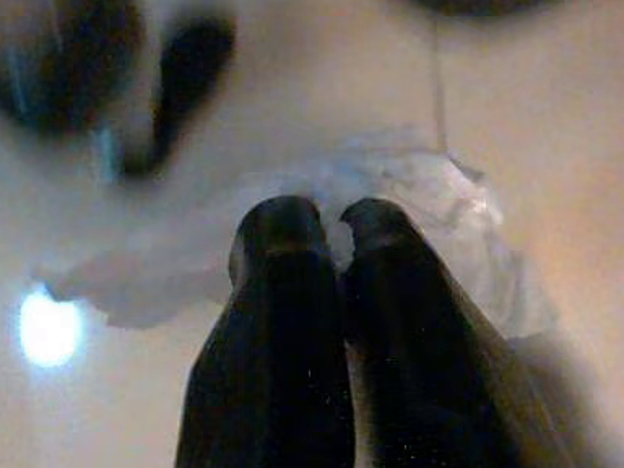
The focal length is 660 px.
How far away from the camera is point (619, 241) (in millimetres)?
615

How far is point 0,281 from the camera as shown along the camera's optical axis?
0.663 metres

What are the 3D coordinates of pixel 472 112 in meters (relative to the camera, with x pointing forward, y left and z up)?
(0.610, -0.149, 0.114)

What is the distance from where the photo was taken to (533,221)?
0.613 metres

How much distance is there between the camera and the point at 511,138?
0.610 metres

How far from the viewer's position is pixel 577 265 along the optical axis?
61.6 cm

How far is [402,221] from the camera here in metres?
0.090

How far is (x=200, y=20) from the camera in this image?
611mm

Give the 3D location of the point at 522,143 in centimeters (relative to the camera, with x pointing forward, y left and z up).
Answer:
(61.0, -19.5, 8.4)

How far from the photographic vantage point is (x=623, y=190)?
2.008 ft
